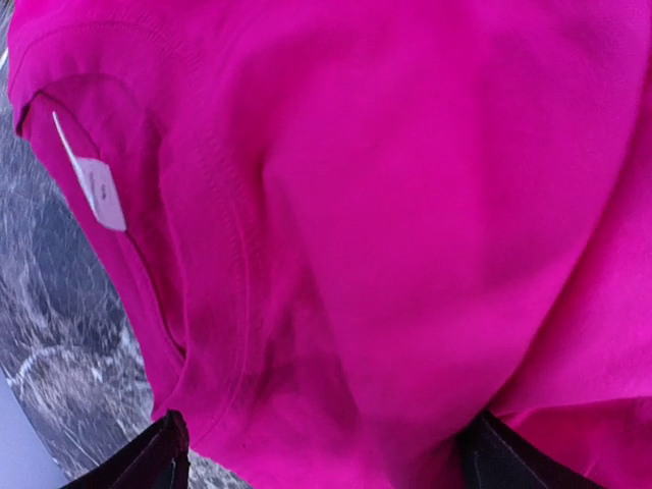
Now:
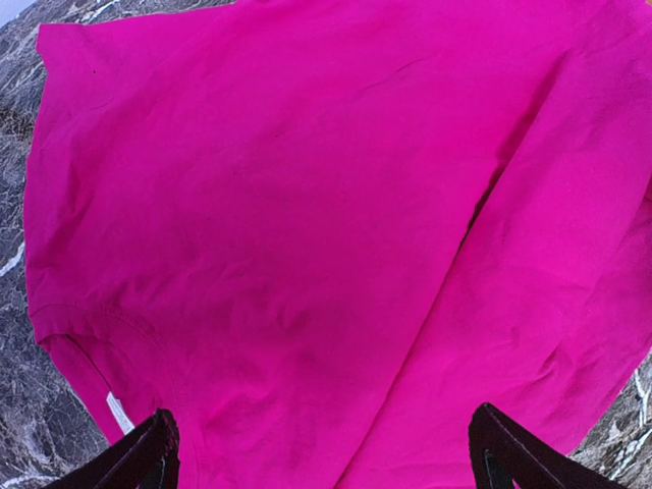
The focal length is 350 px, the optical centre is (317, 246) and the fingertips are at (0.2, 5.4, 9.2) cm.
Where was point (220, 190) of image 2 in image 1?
out of view
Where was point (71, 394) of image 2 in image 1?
[57, 197]
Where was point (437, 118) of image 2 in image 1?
out of view
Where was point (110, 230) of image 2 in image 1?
out of view
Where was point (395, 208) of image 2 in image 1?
out of view
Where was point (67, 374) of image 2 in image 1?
[53, 165]
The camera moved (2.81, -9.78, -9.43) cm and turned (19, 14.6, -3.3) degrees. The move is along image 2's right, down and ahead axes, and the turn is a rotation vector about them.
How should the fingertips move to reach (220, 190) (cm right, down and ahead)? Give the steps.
In image 1: out of view, so can't triangulate
Estimated depth ≈ 19.7 cm
Right of the camera = (x - centre x) × depth / focal length = (220 - 317) × 19.7 / 350 = -5.5 cm
Down from the camera = (y - centre y) × depth / focal length = (190 - 246) × 19.7 / 350 = -3.2 cm
From the fingertips = (right, down, depth) - fingertips = (-5.5, -3.2, 19.7) - (0.2, 5.4, 9.2) = (-5.7, -8.6, 10.5) cm
Is that point where the fingertips would close? no
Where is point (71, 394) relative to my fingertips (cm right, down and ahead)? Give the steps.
In image 1: (57, 197)
Lens distortion: too large to triangulate
Estimated depth ≈ 19.0 cm
Right of the camera ≈ -17.4 cm
Down from the camera ≈ 10.5 cm
From the fingertips = (right, down, depth) - fingertips = (-17.4, 10.5, 19.0) - (0.2, 5.4, 9.2) = (-17.6, 5.1, 9.8) cm
Is that point where the fingertips would close? no
